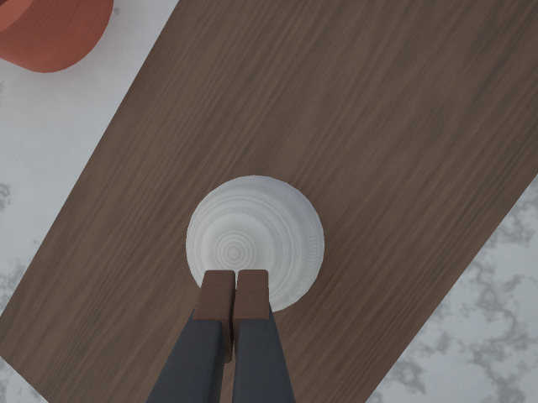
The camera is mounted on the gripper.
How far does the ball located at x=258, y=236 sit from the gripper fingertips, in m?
The gap is 0.026 meters.
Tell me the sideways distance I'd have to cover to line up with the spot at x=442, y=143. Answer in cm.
It's 10.3 centimeters right.
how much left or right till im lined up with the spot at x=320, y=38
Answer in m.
About 0.041 meters right.
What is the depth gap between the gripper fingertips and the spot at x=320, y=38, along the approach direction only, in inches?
4.8 inches forward.
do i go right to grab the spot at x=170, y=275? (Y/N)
N
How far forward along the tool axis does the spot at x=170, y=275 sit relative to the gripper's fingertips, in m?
About 0.082 meters.
